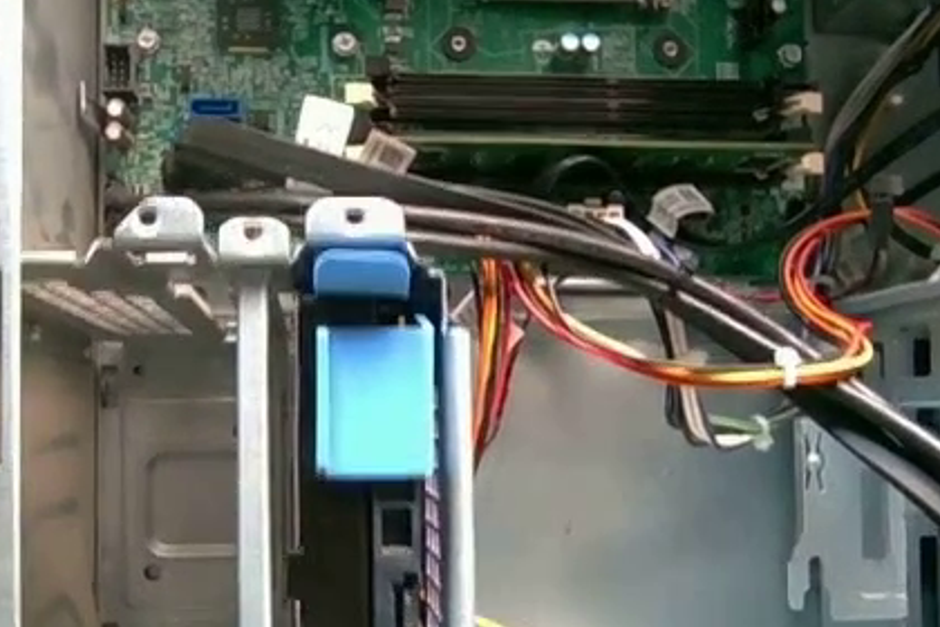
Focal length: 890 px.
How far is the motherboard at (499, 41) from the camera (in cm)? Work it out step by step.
True span ≈ 24.2 cm
Edge pixels: (106, 41), (804, 41)
Span in the image = 804 − 106 = 698 px
Distance from the camera = focal length × true span / span in the image = 890 × 24.2 / 698 = 30.9 cm
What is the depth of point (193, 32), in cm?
29.6
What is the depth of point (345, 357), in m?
0.155
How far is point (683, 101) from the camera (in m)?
0.299
